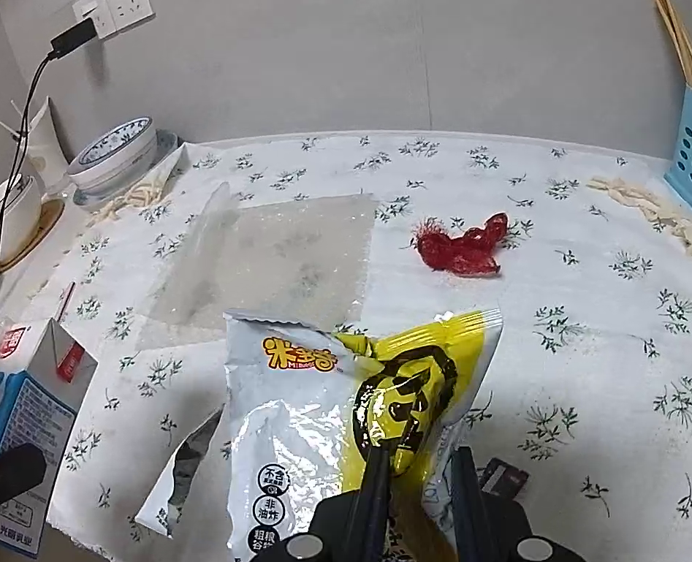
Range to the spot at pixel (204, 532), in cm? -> Close to 25.9 cm.
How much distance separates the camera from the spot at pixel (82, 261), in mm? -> Its depth is about 535 mm.
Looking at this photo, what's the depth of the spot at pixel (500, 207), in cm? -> 42.4 cm, roughly.
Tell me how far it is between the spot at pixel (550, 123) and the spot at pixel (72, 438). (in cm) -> roughly 61.4 cm
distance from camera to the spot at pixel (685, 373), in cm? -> That's 25.6 cm.
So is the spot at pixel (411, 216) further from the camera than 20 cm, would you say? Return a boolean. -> True
